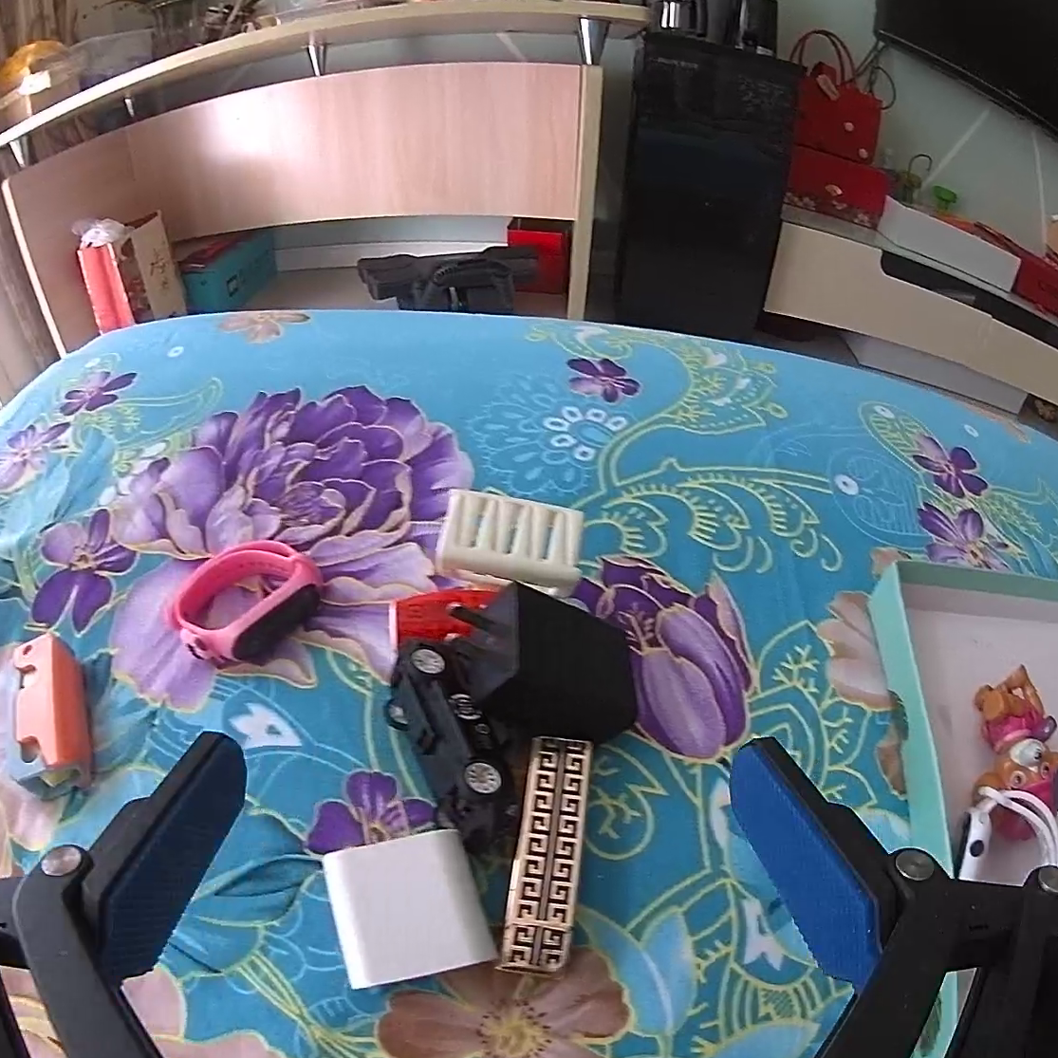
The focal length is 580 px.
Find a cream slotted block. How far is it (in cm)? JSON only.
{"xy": [516, 539], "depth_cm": 20.6}
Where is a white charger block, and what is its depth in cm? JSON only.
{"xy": [402, 904], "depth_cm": 14.1}
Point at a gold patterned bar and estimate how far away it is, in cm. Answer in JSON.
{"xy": [549, 857], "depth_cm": 16.1}
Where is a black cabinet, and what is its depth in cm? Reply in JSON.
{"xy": [706, 183], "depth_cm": 92.1}
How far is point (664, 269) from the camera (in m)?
1.087
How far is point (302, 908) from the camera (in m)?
0.157
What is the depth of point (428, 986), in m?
0.144
